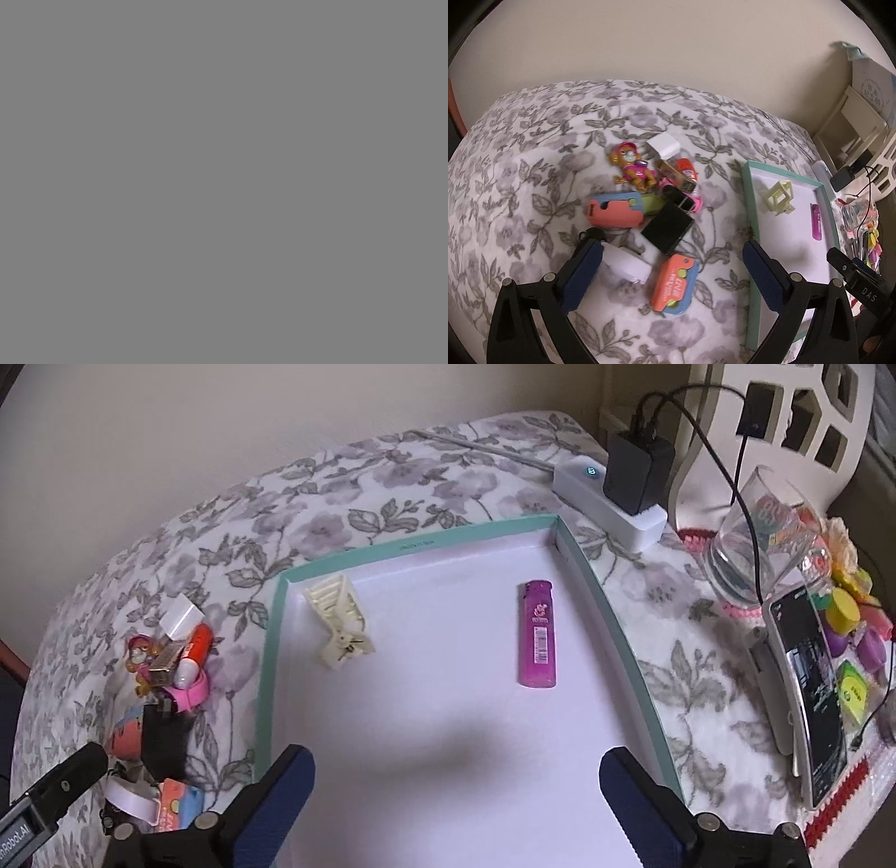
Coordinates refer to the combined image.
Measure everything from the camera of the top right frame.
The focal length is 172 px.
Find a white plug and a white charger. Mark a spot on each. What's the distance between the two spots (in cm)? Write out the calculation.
White plug: at (663, 147), depth ≈ 25.5 cm
White charger: at (627, 265), depth ≈ 14.8 cm
Offset across the image ≈ 14.0 cm
Depth offset = 25.5 - 14.8 = 10.7 cm
Distance = √(offset across the image² + depth offset²) = √(14.0² + 10.7²) = 17.6 cm
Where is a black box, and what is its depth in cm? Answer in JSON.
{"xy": [668, 228], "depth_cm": 18.3}
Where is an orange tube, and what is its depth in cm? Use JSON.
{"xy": [687, 168], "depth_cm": 24.3}
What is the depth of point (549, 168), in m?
0.234
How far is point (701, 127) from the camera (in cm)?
32.9
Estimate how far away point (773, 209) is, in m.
0.248
